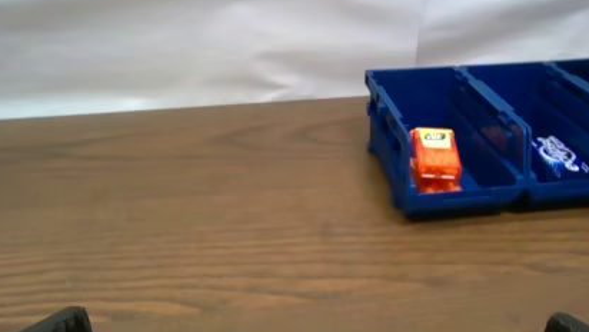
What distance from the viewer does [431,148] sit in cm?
41.2

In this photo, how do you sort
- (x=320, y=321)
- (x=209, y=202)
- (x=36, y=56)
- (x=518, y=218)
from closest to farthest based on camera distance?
(x=320, y=321), (x=518, y=218), (x=209, y=202), (x=36, y=56)

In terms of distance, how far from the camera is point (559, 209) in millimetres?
402

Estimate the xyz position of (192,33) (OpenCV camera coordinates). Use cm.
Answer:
(-12.6, -16.4, 57.7)

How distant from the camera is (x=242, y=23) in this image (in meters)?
0.57

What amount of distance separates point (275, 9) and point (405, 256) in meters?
0.35

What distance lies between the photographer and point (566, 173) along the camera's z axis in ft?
1.34

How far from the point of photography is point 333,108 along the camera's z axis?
2.004ft

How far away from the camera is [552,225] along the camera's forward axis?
1.267 feet

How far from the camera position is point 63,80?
60.2 cm

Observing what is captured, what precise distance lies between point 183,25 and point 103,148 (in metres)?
0.18

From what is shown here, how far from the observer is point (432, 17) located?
57.9 centimetres

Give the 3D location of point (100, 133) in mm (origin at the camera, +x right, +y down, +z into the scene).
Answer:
(-235, -39, 570)

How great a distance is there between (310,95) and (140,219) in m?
0.30

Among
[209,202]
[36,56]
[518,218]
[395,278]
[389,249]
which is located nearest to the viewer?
[395,278]

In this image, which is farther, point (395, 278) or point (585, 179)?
point (585, 179)

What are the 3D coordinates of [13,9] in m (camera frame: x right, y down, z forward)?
(-0.332, -0.185, 0.554)

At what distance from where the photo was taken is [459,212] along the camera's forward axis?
1.311ft

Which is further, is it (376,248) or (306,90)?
(306,90)

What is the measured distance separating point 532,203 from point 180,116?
424 millimetres

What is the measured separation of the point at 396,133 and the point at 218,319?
0.21 m

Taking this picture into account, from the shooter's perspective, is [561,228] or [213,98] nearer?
[561,228]

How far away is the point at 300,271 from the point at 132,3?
1.293 ft
